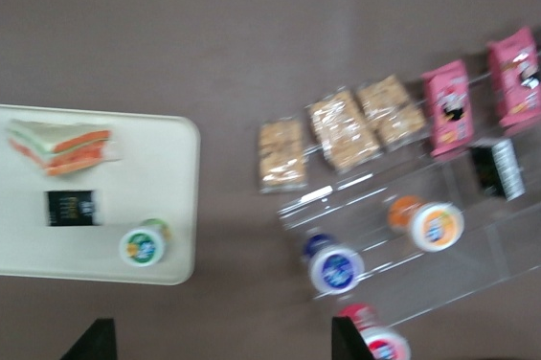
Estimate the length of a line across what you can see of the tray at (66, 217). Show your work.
True size ≈ 26.7 cm
Edge pixels: (63, 278), (73, 111)
Apparent size = √((73 - 63)² + (278 - 111)²) = 167 px
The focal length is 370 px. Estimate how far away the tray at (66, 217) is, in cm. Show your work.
Depth = focal length × true size / apparent size = 370 × 26.7 / 167 = 59.2 cm
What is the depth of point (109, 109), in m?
0.561
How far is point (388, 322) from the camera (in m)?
0.622
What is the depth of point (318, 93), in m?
0.568
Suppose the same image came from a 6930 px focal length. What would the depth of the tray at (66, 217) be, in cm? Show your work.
Depth = focal length × true size / apparent size = 6930 × 26.7 / 167 = 1108.0 cm
